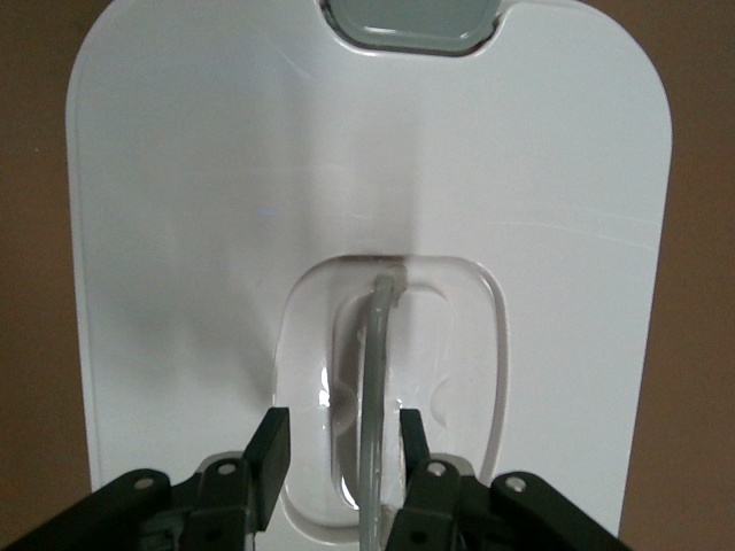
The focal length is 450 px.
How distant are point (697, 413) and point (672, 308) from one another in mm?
106

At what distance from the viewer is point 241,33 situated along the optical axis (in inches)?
5.87

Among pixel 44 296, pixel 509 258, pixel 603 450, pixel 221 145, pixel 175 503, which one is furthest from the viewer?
pixel 44 296

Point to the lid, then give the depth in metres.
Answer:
[207,172], 0.157 metres

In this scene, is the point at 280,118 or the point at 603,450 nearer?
the point at 280,118

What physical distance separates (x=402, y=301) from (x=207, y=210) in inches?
3.20

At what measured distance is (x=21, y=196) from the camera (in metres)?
0.281

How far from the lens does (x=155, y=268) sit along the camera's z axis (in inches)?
6.33

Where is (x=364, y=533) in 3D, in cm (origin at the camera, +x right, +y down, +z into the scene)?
(-0.2, 9.4, 16.5)

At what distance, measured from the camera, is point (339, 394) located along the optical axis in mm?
183

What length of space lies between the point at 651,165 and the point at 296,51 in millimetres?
149

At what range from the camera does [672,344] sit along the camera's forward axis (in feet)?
1.246

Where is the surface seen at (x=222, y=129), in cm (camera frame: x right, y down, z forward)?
(-5.2, -5.3, 15.5)

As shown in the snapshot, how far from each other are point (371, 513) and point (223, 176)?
0.441 ft

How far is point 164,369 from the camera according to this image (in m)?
0.168

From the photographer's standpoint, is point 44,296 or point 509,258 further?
point 44,296

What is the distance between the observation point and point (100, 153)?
150 mm

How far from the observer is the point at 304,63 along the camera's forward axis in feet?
0.507
